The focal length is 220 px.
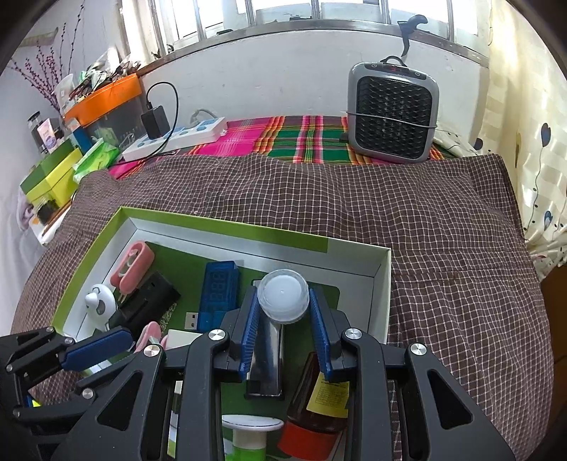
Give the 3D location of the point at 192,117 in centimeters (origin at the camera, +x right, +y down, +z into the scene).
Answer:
(-18.2, -24.4, 36.8)

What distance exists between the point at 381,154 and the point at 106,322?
0.35m

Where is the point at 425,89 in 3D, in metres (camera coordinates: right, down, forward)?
(0.162, -0.168, 0.163)

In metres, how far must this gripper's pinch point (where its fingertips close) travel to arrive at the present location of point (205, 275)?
0.06

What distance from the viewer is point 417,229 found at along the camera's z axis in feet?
0.53

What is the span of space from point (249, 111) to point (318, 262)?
0.45m

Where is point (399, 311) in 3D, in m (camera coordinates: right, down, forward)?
(0.079, 0.049, 0.126)

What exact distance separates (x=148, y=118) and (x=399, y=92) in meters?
0.45

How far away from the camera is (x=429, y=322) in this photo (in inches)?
4.61

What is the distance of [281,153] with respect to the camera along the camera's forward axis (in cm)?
29.5

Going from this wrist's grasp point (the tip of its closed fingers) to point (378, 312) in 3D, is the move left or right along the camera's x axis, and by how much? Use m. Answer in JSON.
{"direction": "right", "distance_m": 0.052}

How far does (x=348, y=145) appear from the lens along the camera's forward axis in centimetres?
29.7

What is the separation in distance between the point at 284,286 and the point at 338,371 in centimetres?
5.6

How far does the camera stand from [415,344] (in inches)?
2.63

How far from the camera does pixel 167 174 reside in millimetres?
261

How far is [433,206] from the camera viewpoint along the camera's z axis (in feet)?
0.57

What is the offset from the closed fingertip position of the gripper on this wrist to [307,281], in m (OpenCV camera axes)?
(0.016, -0.007, 0.016)

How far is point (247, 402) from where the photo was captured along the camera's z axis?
0.10m

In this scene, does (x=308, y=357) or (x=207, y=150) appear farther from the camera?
(x=207, y=150)

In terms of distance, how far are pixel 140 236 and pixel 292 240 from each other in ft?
0.54

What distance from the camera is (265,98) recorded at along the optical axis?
0.42 metres

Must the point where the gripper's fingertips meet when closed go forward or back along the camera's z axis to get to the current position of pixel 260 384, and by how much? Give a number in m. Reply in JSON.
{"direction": "back", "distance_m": 0.030}

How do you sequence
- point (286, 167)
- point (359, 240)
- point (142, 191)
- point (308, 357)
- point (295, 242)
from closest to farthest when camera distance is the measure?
point (308, 357)
point (295, 242)
point (359, 240)
point (286, 167)
point (142, 191)

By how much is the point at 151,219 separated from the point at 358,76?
27.2 centimetres

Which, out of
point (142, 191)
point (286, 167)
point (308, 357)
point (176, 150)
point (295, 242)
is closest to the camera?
point (308, 357)

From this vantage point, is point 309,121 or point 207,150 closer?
point 207,150

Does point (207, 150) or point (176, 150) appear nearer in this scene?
point (207, 150)
